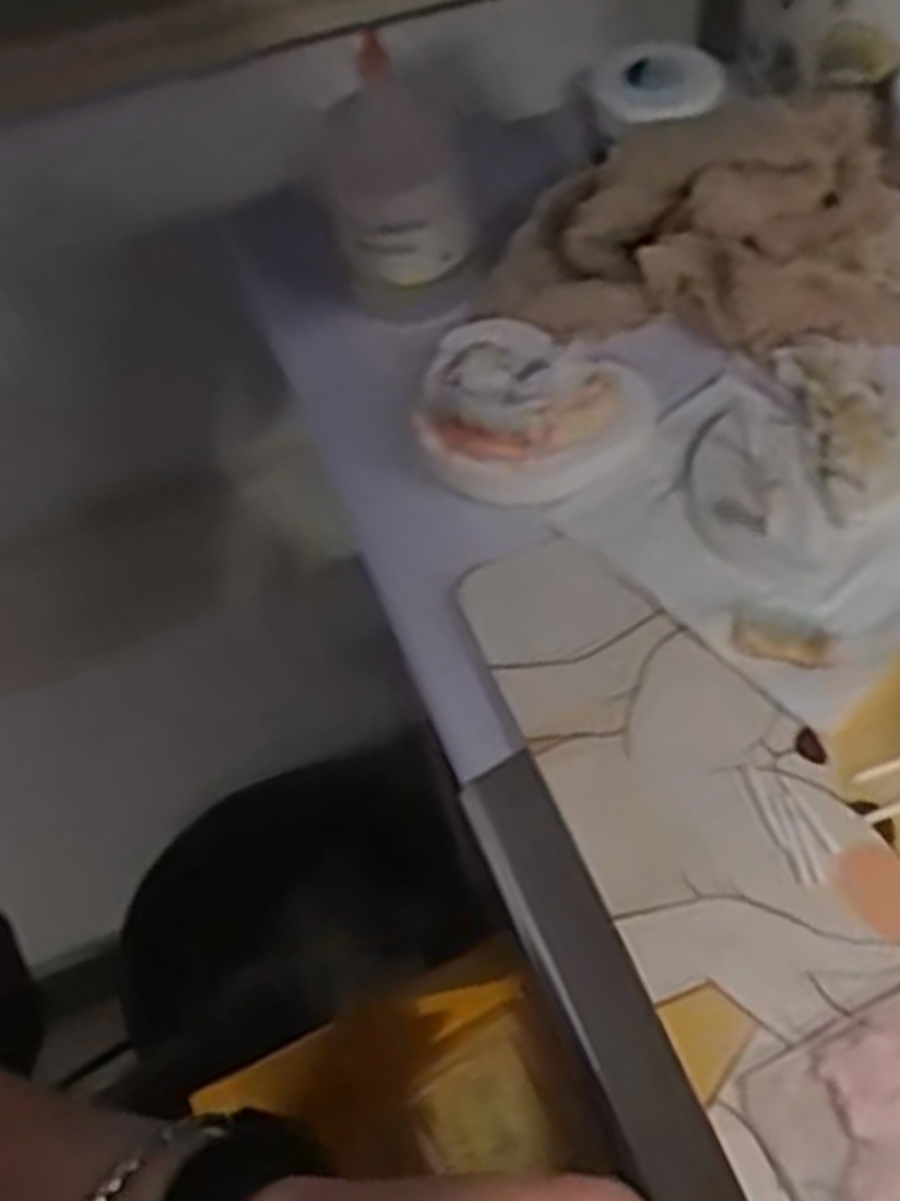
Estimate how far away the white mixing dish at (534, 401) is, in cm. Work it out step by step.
Edge pixels: (412, 416), (657, 414)
Real size ~ 8.2 cm
Size in pixels = sqrt((657 - 412)**2 + (416 - 414)**2) = 245 px
Focal length ~ 1250 px
Depth = focal length * real size / size in pixels = 1250 * 8.2 / 245 = 41.8 cm
